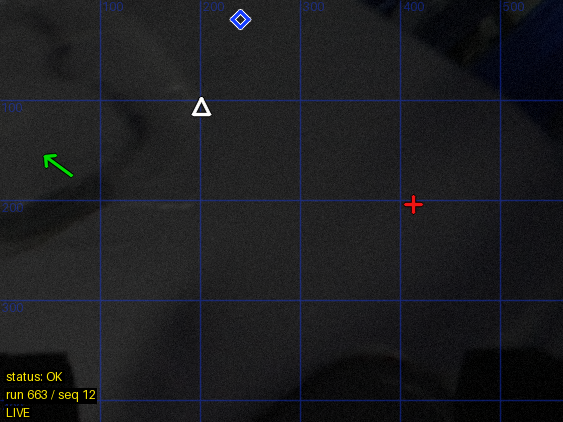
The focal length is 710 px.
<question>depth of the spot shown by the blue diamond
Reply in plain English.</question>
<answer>The camera's distance to the spot shown by the blue diamond comes out to 24.8 cm.</answer>
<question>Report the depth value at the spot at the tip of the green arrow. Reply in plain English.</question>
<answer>The spot at the tip of the green arrow has a depth from the camera of 20.3 cm.</answer>
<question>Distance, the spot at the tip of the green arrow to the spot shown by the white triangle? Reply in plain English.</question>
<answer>Taking depth into account, the spot at the tip of the green arrow and the spot shown by the white triangle are 4.9 cm apart.</answer>
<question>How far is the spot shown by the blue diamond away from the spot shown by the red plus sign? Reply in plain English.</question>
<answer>The distance from the spot shown by the blue diamond to the spot shown by the red plus sign is 9.7 cm.</answer>
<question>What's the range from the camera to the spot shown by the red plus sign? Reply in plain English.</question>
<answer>The spot shown by the red plus sign lies at roughly 19.5 cm from the camera.</answer>
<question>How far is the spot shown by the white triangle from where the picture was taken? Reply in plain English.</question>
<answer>The picture puts the spot shown by the white triangle at a depth of 22.1 cm.</answer>
